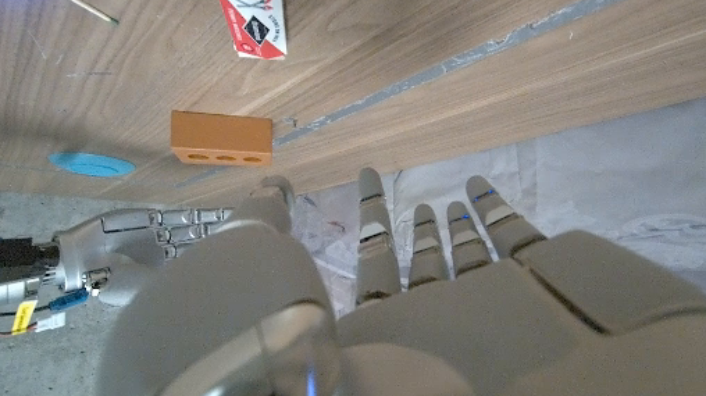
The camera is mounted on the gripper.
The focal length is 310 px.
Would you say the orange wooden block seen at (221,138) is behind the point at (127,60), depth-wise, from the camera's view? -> Yes
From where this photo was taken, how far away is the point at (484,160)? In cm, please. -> 50 centimetres, roughly.
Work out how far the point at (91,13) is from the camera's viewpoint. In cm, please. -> Its depth is about 21 centimetres.
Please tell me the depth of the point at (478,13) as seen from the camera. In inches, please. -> 8 inches.
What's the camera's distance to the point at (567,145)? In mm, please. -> Looks like 418 millimetres.
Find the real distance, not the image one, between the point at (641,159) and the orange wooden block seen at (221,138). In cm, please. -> They're about 50 centimetres apart.
